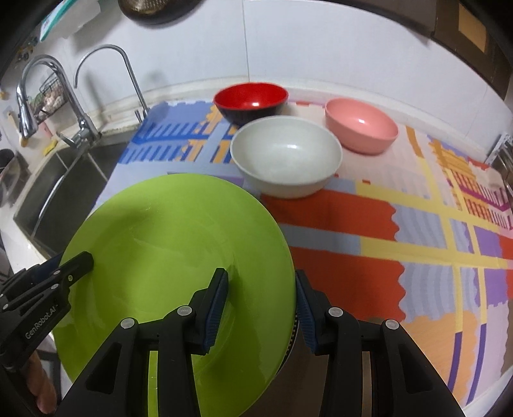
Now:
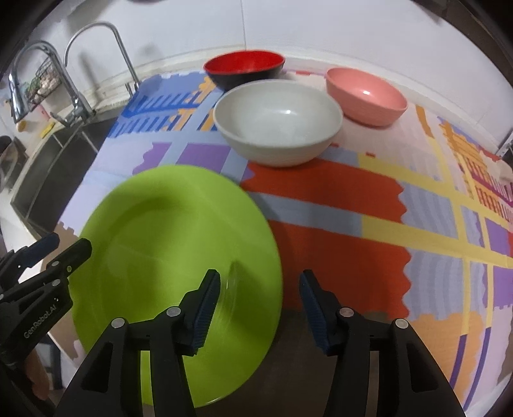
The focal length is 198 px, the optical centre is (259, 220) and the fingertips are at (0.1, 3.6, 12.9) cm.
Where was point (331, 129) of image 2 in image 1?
[333, 166]
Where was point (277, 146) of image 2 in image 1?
[287, 182]
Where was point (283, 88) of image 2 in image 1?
[289, 125]
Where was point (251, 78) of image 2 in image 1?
[258, 114]
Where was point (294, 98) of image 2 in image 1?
[299, 135]
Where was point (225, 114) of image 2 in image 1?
[239, 151]
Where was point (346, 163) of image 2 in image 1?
[345, 191]
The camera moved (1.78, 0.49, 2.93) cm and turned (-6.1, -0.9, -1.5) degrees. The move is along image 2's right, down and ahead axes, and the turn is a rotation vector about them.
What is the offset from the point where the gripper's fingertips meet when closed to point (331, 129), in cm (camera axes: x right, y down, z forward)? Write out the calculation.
Match in image 1: (333, 166)
Lens distortion: too large to triangulate
Estimated depth ≈ 17.2 cm
Right of the camera ≈ 7.2 cm
Down from the camera ≈ -9.1 cm
Offset = (right, down, depth) - fingertips = (7.2, -9.1, 17.2) - (0.1, 3.6, 12.9) = (7.1, -12.7, 4.3) cm
Would the fingertips close on that exact spot? no
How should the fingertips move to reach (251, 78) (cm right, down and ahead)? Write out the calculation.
Match in image 1: (258, 114)
Lens distortion: too large to triangulate
Estimated depth ≈ 20.6 cm
Right of the camera ≈ -1.1 cm
Down from the camera ≈ -18.3 cm
Offset = (right, down, depth) - fingertips = (-1.1, -18.3, 20.6) - (0.1, 3.6, 12.9) = (-1.2, -21.9, 7.7) cm
Would the fingertips close on that exact spot? no
